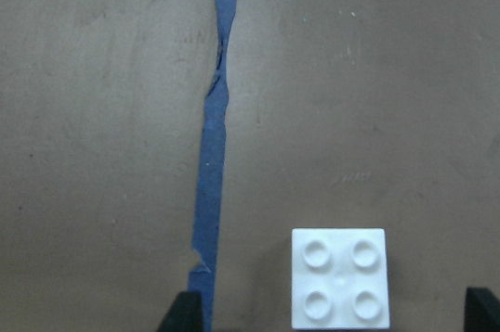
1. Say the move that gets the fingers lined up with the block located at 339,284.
That's 0.1 inches right and 0.5 inches up.
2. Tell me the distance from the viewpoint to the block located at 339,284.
I'd say 5.6 inches.
